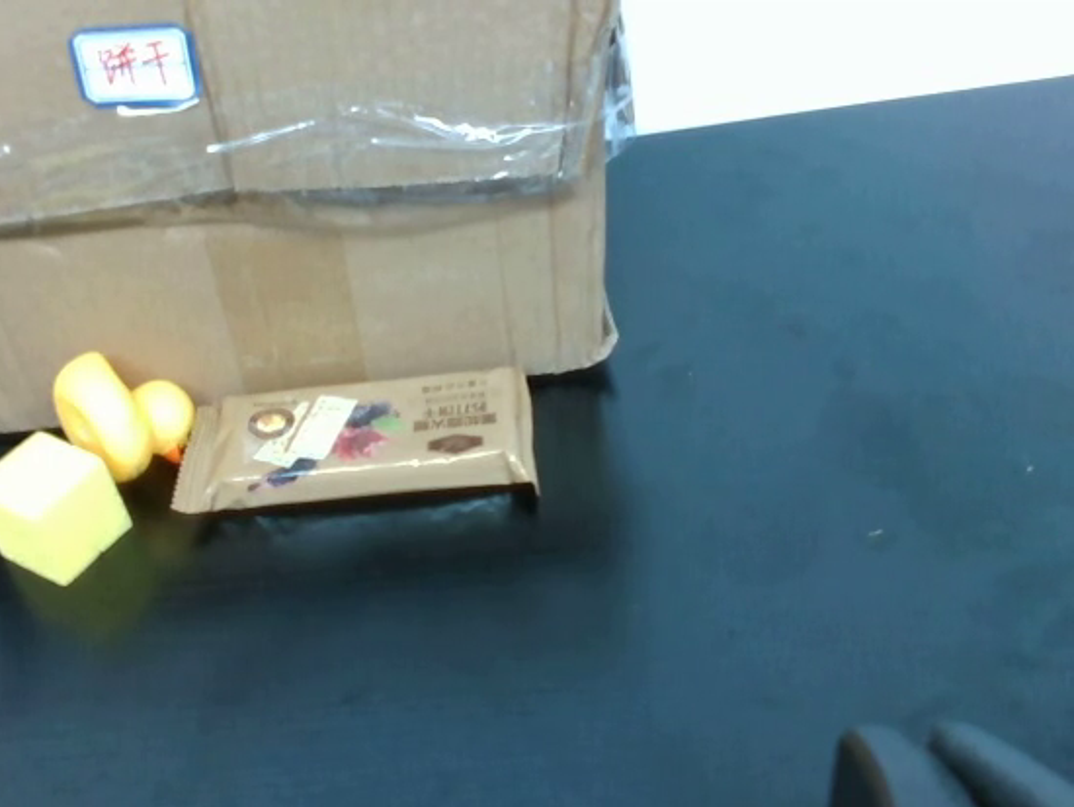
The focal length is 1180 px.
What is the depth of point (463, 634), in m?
0.399
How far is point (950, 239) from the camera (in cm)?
54.0
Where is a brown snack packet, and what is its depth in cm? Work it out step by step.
Location: (455, 430)
Opposite edges: (186, 457), (532, 426)
Size in the image = √((532 − 186)² + (457 − 426)²) = 347 px
Physical size ≈ 13.5 cm
Distance from the camera = focal length × physical size ÷ size in the image = 1180 × 13.5 ÷ 347 = 45.9 cm
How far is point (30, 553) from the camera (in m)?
0.435
